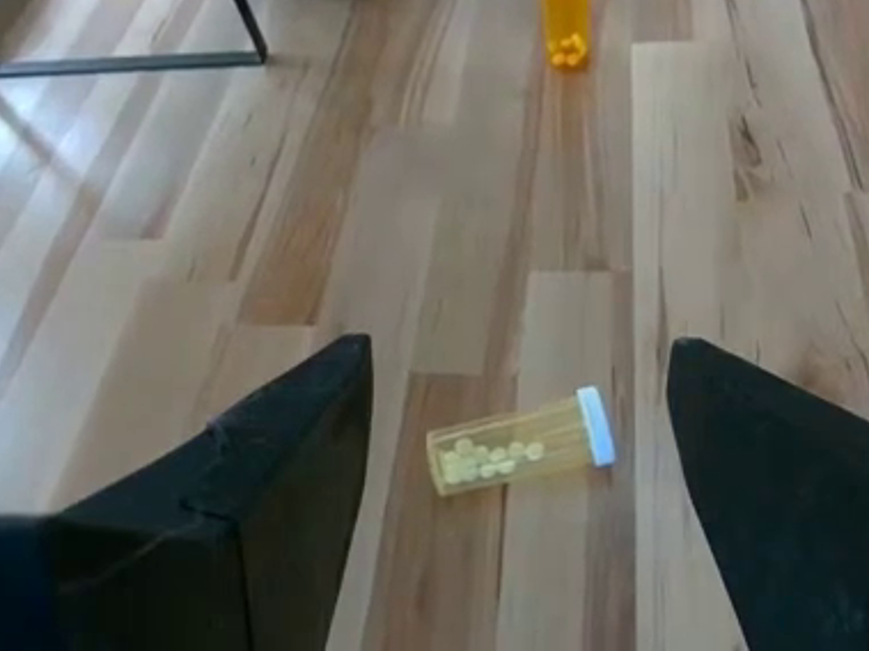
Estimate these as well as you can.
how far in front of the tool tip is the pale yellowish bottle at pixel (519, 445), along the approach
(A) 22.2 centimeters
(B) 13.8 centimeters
(B) 13.8 centimeters
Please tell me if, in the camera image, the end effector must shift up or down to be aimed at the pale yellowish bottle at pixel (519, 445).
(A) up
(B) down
(B) down
